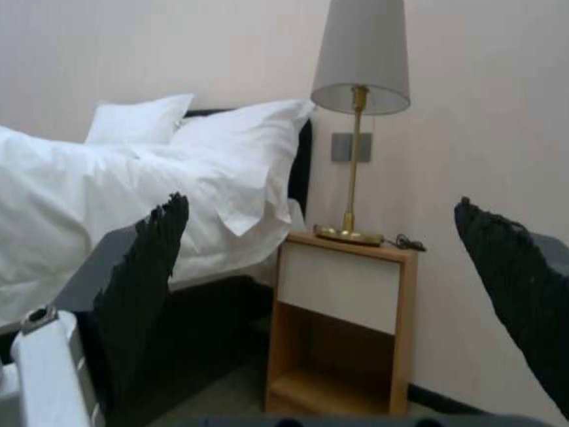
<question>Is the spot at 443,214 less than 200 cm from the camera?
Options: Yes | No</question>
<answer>Yes</answer>
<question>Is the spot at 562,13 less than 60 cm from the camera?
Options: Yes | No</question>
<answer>No</answer>
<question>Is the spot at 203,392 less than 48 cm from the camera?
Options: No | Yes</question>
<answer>No</answer>
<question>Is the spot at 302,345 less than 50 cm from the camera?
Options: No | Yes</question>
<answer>No</answer>
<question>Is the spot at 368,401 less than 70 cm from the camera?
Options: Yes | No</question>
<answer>No</answer>
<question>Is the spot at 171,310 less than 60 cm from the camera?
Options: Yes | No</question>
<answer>No</answer>
